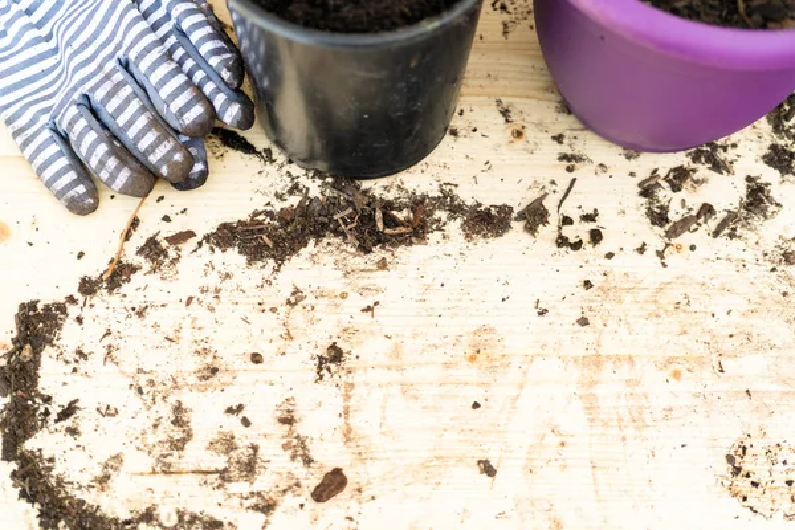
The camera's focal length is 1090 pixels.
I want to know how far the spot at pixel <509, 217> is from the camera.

~63.5 cm

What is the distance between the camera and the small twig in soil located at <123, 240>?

~61.9 cm

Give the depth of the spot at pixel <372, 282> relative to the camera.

~61.4 cm

